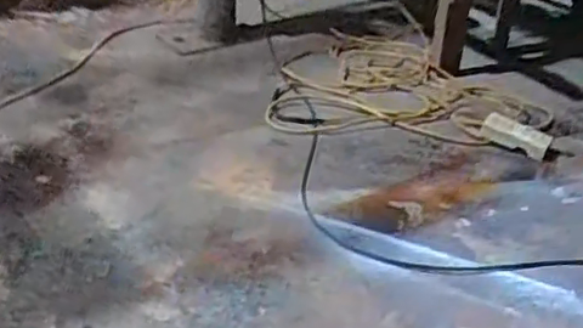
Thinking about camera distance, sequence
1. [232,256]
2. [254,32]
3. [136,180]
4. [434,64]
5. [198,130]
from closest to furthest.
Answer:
[232,256], [136,180], [198,130], [434,64], [254,32]

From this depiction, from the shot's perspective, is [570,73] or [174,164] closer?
[174,164]

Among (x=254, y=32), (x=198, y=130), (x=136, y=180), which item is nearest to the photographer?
(x=136, y=180)

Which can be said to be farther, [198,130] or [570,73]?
[570,73]

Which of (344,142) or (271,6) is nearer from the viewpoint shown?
(344,142)

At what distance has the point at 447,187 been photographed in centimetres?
128.3

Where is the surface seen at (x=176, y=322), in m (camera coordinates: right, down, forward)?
(-0.151, 0.209, 0.963)

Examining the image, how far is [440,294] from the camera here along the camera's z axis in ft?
3.446

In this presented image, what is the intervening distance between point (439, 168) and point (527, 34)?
738 millimetres

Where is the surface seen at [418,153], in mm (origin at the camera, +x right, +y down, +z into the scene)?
(241, -20, 1410)

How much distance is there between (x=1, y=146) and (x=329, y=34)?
90.2 centimetres

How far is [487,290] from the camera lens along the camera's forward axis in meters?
1.066

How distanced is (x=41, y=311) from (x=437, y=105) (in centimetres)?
93.7

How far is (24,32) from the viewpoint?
245.6cm

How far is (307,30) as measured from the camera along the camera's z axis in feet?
6.521

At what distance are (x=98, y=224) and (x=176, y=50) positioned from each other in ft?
2.333

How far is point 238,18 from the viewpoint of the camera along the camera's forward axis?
1.950 meters

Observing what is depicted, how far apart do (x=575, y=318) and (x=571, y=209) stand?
284mm

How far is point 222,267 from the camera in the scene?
1076 mm

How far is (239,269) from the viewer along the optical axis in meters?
1.080

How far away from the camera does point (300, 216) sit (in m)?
1.178

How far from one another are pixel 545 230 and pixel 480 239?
12.2 cm

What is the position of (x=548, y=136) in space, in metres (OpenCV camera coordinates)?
(0.504, -0.053, 1.465)
